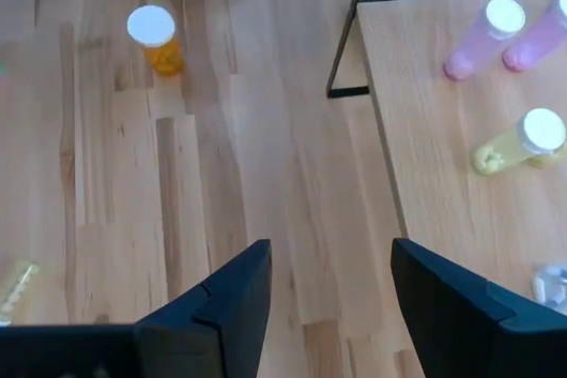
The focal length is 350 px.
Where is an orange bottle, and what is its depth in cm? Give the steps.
Position in the image: (151, 26)
Edge pixels: (143, 50), (175, 28)
Size in the image = √((175 - 143)² + (50 - 28)²) = 39 px
Actual size ≈ 4.0 cm
Depth = focal length × actual size / size in the image = 350 × 4.0 / 39 = 35.9 cm
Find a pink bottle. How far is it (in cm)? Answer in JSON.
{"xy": [501, 21], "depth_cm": 21.8}
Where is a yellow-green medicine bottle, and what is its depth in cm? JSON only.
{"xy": [536, 138], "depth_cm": 20.1}
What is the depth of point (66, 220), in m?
0.36
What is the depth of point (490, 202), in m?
0.26
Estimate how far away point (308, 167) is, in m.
0.40
